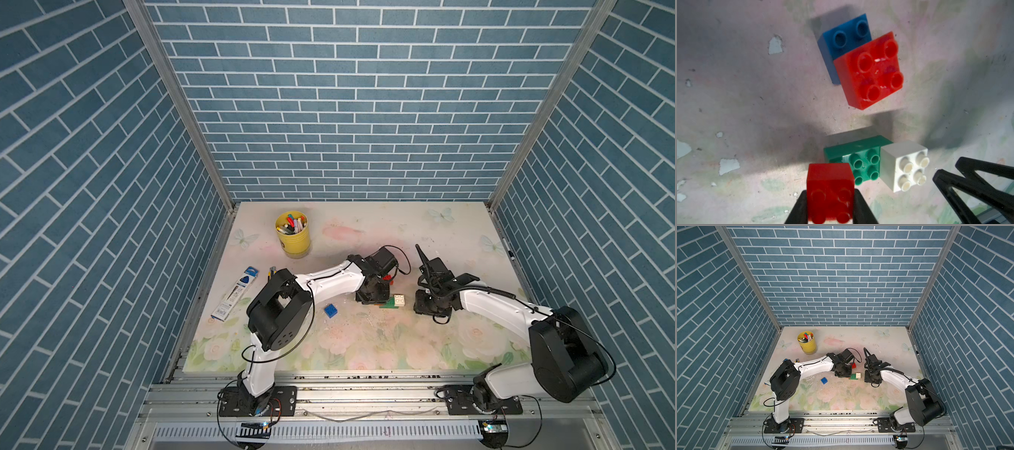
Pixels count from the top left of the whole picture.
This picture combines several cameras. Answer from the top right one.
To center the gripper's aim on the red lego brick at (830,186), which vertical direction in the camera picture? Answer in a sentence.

To point right at the red lego brick at (830,186), the image-frame shift for the gripper is up.

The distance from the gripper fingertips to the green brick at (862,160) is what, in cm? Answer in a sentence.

The gap between the jaw tips and the green brick at (862,160) is about 3.5 cm.

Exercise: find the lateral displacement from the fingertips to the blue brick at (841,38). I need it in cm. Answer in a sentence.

To be in line with the blue brick at (841,38), the fingertips should slide 0.7 cm right.

